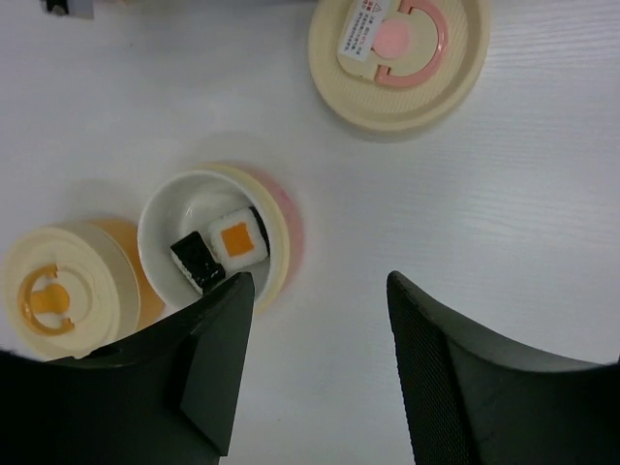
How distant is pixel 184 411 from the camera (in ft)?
0.25

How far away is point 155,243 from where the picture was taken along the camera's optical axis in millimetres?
286

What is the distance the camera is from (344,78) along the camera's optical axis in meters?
0.27

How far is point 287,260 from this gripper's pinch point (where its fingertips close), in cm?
11.3

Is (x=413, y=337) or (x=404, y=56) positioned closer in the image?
(x=413, y=337)

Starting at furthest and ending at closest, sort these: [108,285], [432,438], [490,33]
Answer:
[108,285] > [490,33] > [432,438]

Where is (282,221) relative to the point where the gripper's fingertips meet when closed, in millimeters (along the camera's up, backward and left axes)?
(27, -110, 23)

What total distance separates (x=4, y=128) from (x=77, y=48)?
12.0cm

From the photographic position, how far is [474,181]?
256 millimetres

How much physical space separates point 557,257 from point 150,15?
0.36 metres

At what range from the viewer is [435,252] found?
0.27m

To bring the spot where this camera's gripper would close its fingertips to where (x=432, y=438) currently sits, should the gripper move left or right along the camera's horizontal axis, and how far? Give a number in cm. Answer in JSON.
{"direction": "right", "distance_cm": 2.7}

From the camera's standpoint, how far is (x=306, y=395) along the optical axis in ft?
1.03

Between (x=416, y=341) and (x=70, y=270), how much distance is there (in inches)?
11.35

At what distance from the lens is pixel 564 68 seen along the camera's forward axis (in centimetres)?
23.2

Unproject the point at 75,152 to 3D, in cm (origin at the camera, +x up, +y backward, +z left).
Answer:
(7.5, -35.1, 22.5)

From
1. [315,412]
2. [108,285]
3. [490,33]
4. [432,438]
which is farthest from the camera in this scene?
[315,412]

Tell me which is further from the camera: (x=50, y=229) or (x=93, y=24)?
(x=93, y=24)

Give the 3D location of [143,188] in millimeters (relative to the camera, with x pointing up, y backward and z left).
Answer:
(40, -334, 152)

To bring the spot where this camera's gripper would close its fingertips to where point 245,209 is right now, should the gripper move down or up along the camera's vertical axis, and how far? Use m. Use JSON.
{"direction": "up", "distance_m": 0.036}

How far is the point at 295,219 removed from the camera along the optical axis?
29.6 centimetres

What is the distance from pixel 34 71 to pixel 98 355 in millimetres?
397

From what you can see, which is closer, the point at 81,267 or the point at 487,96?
the point at 487,96

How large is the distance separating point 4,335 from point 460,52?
0.53 metres

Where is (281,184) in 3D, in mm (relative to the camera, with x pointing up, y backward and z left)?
(38, -296, 26)

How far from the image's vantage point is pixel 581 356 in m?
0.25

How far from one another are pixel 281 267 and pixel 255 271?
0.03 metres
